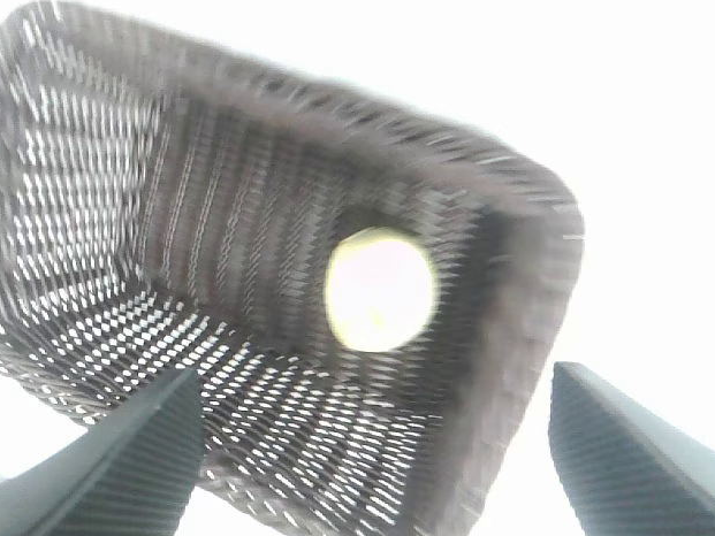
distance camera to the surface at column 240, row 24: 0.260 m
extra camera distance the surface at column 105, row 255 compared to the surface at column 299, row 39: 0.044 m
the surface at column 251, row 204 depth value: 0.278 m
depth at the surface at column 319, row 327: 0.282 m
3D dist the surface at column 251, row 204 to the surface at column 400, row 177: 0.073 m
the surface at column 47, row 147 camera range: 0.267 m
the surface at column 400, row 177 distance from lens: 0.256 m
